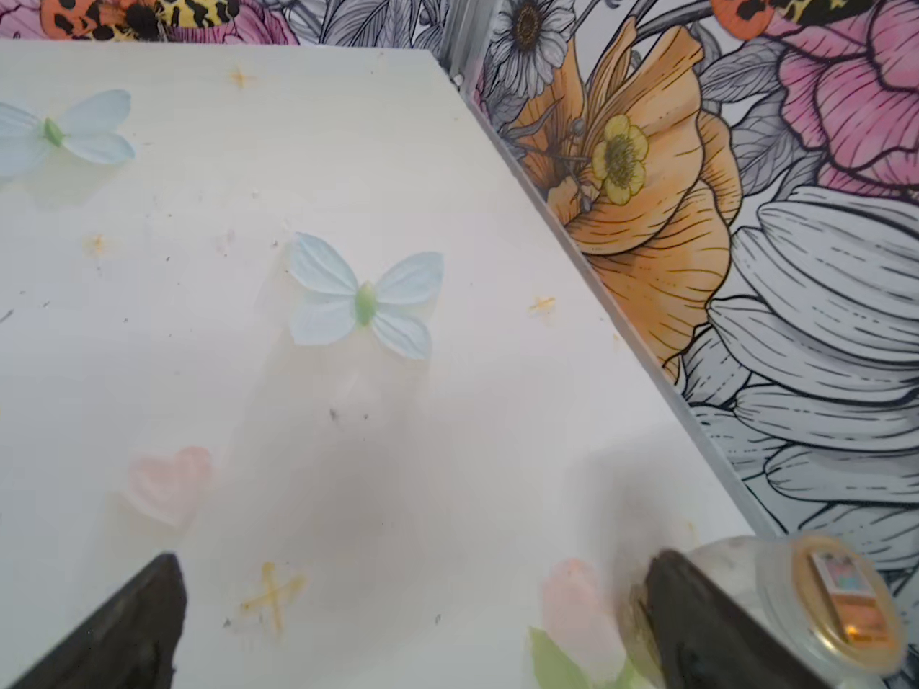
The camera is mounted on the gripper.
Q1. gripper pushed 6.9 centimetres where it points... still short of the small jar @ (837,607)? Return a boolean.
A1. false

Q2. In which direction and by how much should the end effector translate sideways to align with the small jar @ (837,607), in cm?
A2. right by 13.6 centimetres

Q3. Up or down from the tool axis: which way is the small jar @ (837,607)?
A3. down

